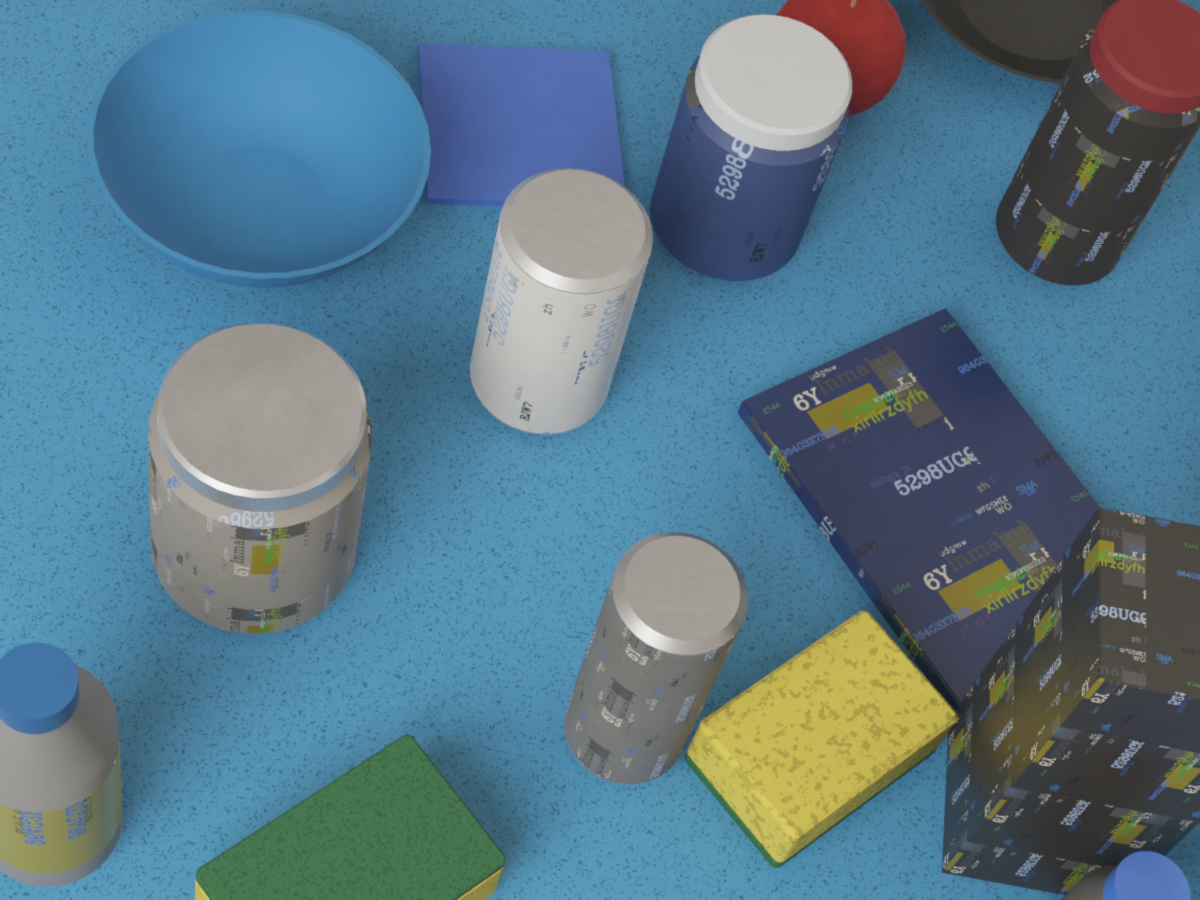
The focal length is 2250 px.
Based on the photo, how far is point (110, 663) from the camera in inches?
37.35

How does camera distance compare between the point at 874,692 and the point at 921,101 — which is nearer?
the point at 874,692

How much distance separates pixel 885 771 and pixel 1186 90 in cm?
33.8

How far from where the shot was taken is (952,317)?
110.3 cm

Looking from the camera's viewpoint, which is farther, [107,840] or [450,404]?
[450,404]

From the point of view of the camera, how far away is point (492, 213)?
110.4 cm

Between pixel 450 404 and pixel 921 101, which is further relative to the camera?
pixel 921 101

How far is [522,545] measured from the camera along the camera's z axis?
1010 mm

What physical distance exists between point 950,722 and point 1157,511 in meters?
0.188

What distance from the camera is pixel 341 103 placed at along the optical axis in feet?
3.595

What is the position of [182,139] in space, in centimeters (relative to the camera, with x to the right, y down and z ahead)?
(-20.2, -15.0, 108.5)

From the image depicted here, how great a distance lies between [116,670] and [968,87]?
0.553 meters

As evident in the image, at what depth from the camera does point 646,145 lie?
1.142m

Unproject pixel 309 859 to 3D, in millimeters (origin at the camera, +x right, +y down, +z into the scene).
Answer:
(-114, 160, 880)

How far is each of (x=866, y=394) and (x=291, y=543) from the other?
0.311m

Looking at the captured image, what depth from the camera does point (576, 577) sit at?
3.301ft

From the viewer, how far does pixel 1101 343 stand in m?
1.123
